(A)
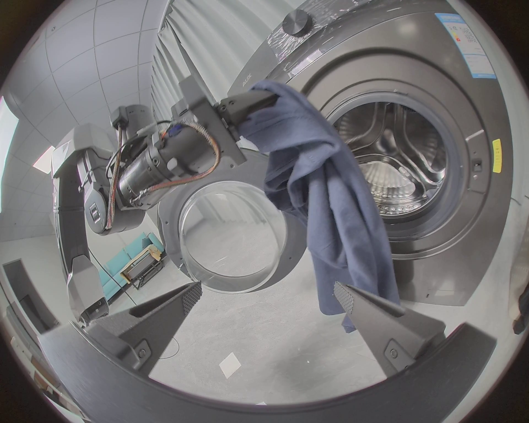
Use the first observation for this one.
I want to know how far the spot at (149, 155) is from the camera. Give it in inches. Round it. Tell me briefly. It's roughly 4 inches from the lens.
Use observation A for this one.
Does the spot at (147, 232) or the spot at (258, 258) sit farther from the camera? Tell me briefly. The spot at (147, 232) sits farther back.
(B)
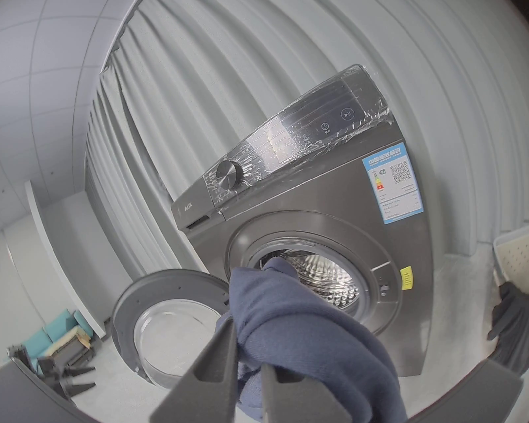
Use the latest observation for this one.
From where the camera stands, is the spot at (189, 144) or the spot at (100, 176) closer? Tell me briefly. It looks like the spot at (189, 144) is nearer.
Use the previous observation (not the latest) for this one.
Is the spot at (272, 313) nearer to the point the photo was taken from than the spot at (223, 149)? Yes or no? no
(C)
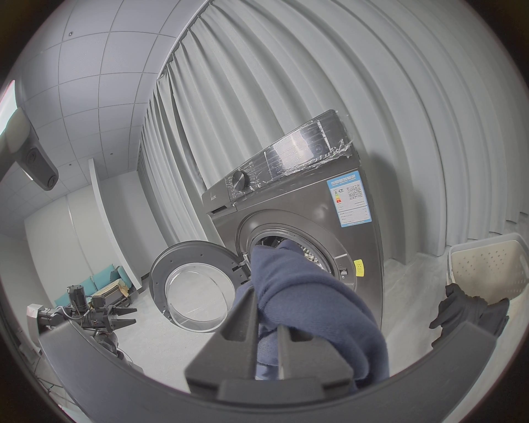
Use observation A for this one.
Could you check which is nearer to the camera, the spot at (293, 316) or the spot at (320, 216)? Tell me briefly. The closer one is the spot at (320, 216).
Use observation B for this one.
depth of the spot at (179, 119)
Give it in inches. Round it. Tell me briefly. Close to 39 inches.
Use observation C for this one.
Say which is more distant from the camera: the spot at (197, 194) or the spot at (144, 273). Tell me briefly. Looks like the spot at (144, 273).
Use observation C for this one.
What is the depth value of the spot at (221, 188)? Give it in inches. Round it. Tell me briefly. 19 inches, roughly.
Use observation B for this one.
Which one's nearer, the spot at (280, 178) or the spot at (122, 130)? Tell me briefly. Should be the spot at (280, 178).
